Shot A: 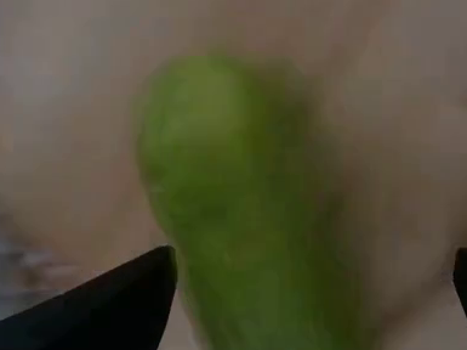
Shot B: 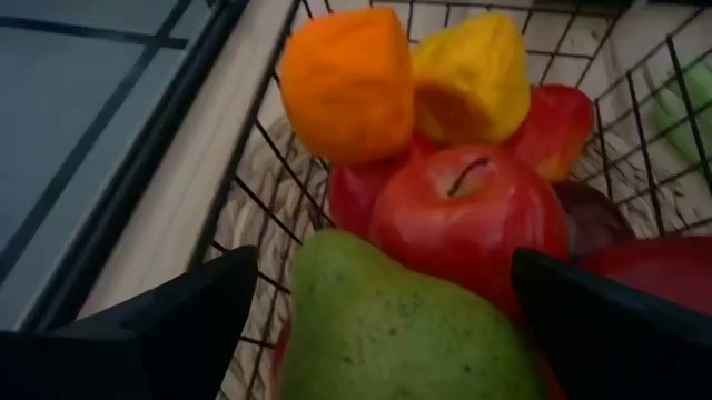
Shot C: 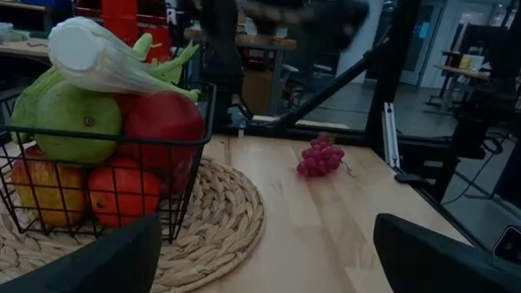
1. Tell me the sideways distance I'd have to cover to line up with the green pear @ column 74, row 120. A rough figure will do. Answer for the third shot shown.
6 inches left, roughly.
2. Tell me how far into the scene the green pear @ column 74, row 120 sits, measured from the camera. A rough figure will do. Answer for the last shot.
The green pear @ column 74, row 120 sits about 11 inches away.
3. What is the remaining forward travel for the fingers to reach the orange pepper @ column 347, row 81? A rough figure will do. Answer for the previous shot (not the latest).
2 inches ahead.
